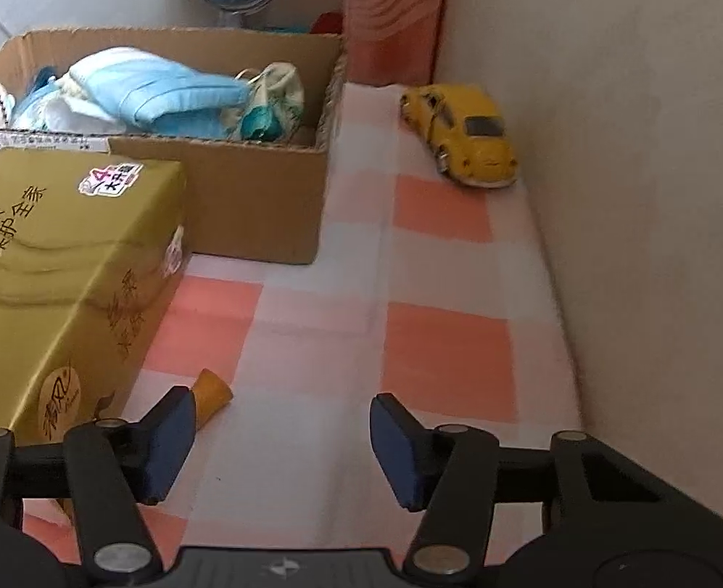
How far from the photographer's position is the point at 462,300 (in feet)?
0.81

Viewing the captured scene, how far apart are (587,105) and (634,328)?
0.398 ft

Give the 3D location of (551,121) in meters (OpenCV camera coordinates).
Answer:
(0.114, -0.098, 0.292)

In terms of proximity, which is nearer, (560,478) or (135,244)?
(560,478)

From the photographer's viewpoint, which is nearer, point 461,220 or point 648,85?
point 648,85

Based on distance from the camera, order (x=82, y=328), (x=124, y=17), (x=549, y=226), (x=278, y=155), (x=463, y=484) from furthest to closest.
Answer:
(x=124, y=17), (x=549, y=226), (x=278, y=155), (x=82, y=328), (x=463, y=484)

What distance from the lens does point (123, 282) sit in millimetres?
165

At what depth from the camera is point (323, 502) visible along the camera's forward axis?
0.550 feet

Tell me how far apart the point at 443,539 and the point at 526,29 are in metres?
0.37

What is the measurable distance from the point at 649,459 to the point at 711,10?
14.9 centimetres

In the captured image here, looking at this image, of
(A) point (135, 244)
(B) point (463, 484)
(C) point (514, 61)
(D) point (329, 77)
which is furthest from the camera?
(C) point (514, 61)

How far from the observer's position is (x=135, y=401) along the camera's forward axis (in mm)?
185

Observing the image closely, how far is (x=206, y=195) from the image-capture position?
220 mm

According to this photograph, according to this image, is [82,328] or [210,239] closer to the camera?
[82,328]

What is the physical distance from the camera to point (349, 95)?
1.313 ft

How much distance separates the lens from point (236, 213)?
227mm

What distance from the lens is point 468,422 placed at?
0.20 meters

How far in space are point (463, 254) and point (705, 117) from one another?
14.6cm

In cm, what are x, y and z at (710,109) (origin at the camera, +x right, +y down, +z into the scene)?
(11.7, -5.8, 14.2)

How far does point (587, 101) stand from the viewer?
24.4 centimetres

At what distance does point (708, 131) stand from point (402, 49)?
70.1 centimetres

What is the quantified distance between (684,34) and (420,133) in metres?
0.22

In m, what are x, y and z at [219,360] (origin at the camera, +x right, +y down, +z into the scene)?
(-0.055, 0.026, 0.205)
